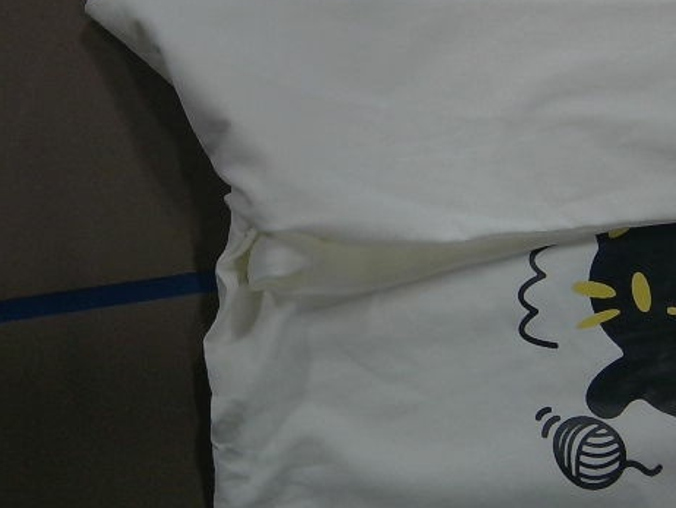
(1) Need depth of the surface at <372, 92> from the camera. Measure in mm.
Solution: 344 millimetres
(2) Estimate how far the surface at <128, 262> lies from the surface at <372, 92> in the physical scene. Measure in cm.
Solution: 14.6 centimetres
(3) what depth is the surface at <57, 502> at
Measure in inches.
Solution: 10.8 inches
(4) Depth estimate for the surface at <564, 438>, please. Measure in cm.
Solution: 29.5 centimetres
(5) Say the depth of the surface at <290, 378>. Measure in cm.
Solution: 29.8 centimetres
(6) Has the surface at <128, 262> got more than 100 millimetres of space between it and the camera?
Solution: Yes
